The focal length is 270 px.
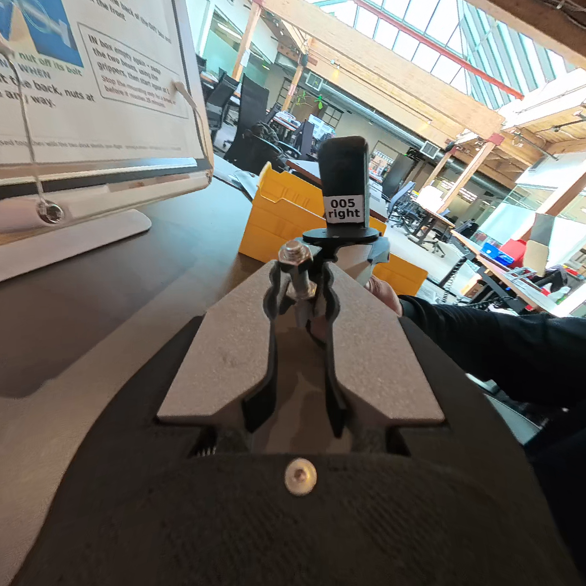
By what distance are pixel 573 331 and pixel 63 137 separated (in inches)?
20.45

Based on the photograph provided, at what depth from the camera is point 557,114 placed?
13.864 ft

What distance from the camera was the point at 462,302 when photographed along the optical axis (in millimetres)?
3640

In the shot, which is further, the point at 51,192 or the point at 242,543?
the point at 51,192

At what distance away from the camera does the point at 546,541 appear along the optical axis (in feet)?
0.146

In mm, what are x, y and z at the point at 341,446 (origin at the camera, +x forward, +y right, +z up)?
(222, 41, -125)

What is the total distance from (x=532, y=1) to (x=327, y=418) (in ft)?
15.681

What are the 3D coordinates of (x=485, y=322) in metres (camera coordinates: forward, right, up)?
(0.347, 0.257, -0.039)

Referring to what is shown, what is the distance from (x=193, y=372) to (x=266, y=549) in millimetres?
45

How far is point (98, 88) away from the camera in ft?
0.617

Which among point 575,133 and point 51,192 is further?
point 575,133

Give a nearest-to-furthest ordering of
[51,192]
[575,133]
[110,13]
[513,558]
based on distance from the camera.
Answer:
[513,558]
[51,192]
[110,13]
[575,133]

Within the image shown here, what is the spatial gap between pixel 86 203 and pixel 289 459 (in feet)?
0.592

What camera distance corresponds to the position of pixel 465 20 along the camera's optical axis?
14.425ft

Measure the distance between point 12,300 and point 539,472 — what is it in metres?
0.514

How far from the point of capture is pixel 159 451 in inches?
2.33

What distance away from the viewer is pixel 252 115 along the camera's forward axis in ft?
6.674

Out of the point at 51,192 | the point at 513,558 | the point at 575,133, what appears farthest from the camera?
the point at 575,133

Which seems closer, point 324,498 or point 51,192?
point 324,498

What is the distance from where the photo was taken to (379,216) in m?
1.565

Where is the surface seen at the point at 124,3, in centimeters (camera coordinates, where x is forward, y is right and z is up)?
(20.9, -12.8, 22.3)

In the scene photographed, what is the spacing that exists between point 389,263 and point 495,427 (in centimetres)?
35.3

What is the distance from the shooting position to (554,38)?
9.037 ft
